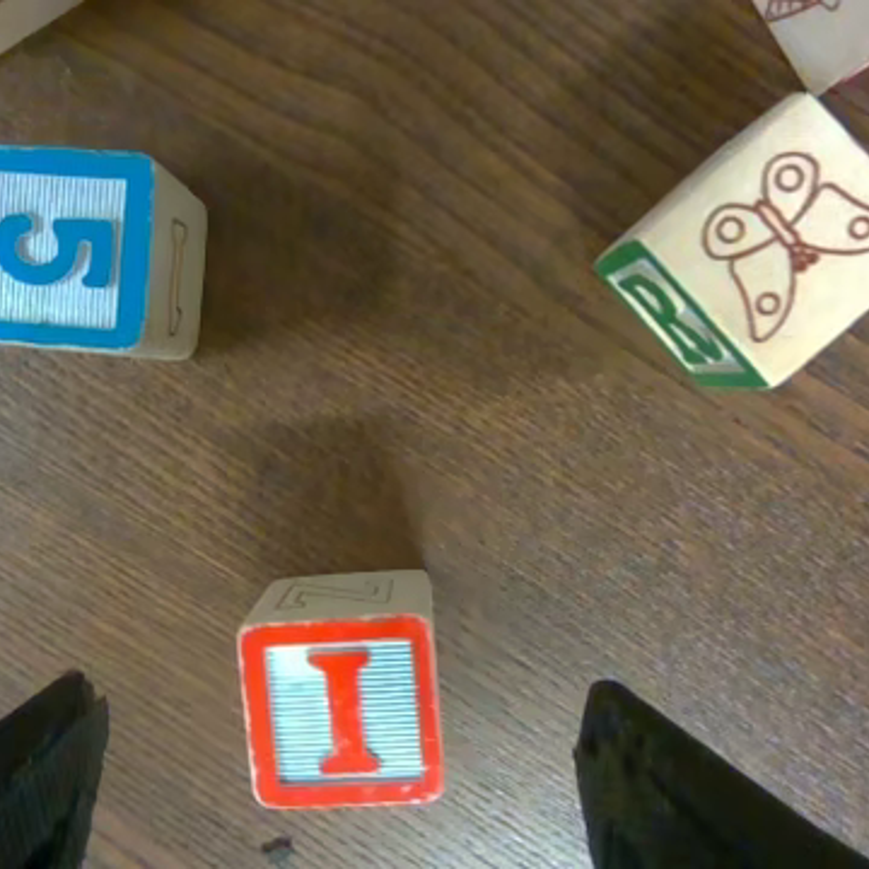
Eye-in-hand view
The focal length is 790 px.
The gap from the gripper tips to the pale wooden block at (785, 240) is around 90 mm.
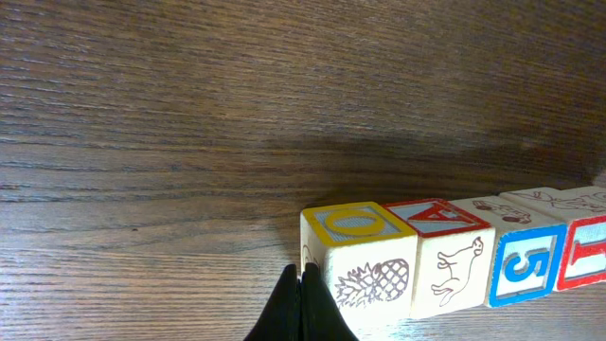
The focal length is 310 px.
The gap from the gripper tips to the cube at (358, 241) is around 22 mm.
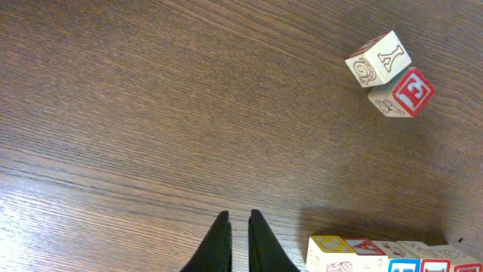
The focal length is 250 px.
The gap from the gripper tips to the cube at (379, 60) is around 172 mm.
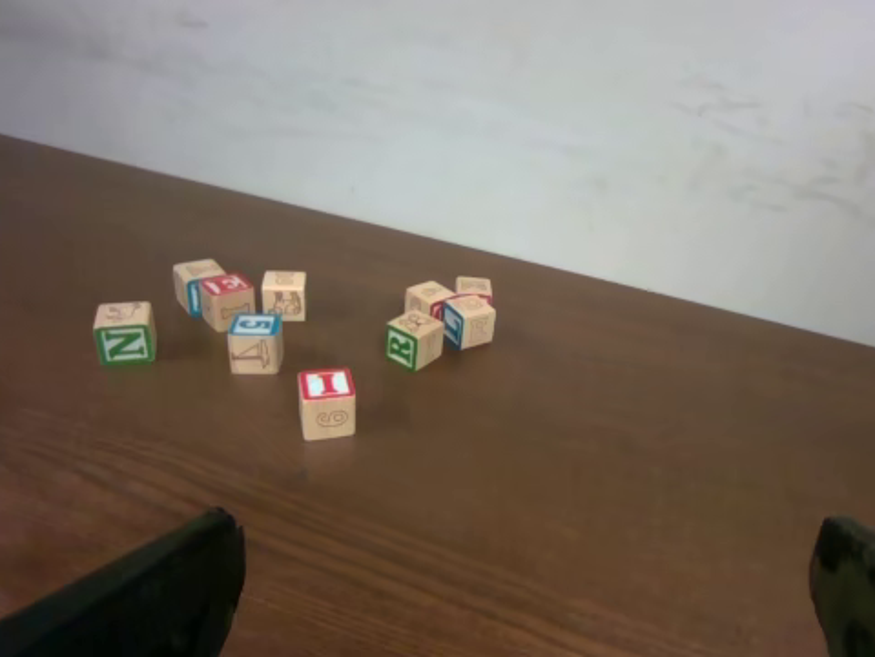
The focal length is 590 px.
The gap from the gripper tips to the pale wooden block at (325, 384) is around 281 mm.
